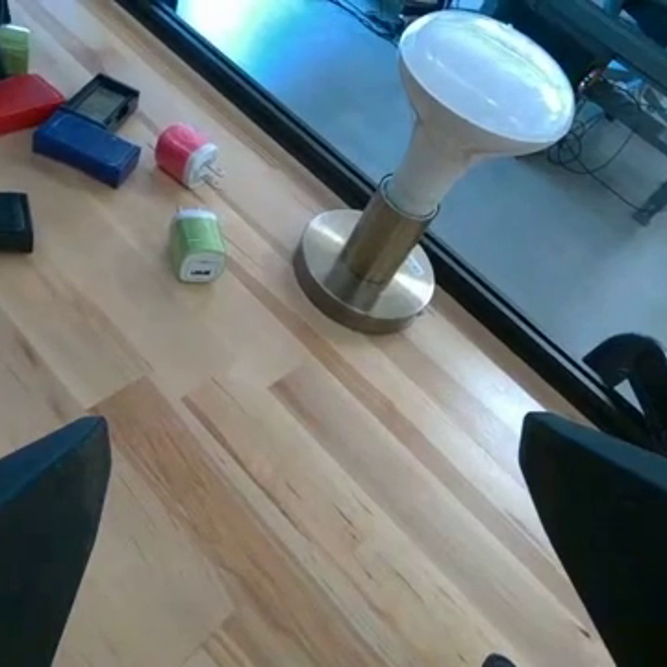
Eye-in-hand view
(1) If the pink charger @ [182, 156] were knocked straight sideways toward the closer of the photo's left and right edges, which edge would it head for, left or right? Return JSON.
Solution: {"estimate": "left"}
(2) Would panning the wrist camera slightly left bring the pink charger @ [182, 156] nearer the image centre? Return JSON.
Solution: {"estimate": "yes"}
